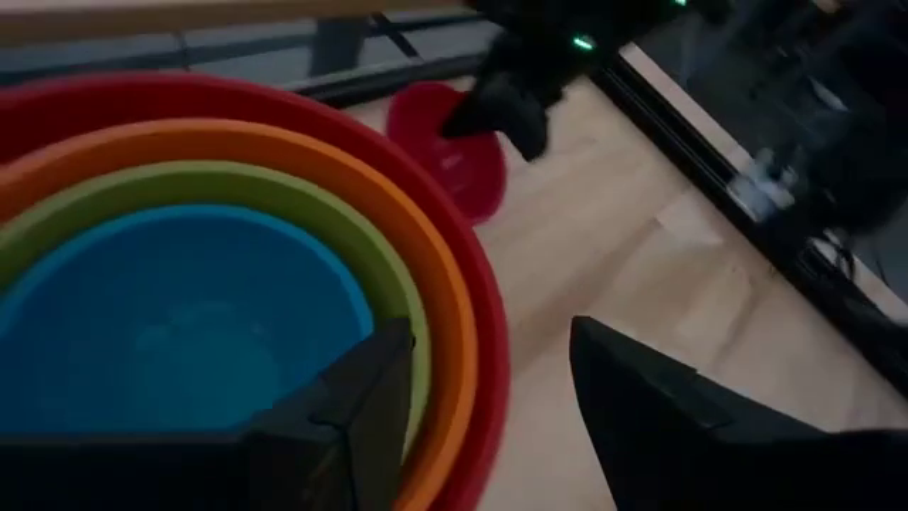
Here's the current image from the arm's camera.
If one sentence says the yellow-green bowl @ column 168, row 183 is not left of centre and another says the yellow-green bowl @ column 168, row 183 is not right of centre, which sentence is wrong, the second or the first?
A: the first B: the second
A
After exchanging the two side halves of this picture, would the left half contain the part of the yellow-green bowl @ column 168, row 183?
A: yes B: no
B
